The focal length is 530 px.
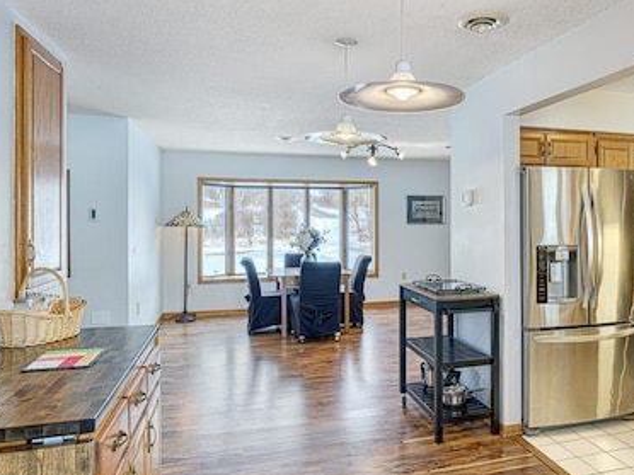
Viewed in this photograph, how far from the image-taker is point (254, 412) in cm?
409

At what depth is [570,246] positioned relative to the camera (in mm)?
3277

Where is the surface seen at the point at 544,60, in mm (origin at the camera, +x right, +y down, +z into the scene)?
(1312, -1024, 2865)

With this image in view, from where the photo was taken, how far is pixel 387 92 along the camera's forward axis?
6.74 feet

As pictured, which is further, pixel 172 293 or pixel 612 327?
pixel 172 293

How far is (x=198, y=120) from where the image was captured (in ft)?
18.2

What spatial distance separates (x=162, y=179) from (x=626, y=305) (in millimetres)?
6514

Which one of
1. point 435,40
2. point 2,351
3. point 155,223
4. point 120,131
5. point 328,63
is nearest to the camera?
point 2,351

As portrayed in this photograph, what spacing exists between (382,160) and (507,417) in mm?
5633

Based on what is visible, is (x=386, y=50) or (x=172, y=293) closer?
(x=386, y=50)

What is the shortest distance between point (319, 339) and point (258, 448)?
123 inches

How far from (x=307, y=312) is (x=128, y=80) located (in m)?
3.29

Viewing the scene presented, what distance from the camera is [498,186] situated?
134 inches

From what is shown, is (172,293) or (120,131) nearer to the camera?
(120,131)

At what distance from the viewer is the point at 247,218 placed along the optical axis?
27.5 ft

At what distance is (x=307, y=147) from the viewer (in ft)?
24.4

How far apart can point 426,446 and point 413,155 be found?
226 inches

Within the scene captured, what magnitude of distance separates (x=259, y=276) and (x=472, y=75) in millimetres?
4480

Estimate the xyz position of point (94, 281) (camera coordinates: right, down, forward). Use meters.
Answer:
(-2.04, 0.41, 5.37)

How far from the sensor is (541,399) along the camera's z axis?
10.9 ft

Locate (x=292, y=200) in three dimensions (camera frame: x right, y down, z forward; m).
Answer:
(-0.34, -0.59, 8.45)

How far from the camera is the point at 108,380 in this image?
1.89 metres

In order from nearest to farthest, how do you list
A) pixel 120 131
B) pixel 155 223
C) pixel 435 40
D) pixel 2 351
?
pixel 2 351 → pixel 435 40 → pixel 120 131 → pixel 155 223
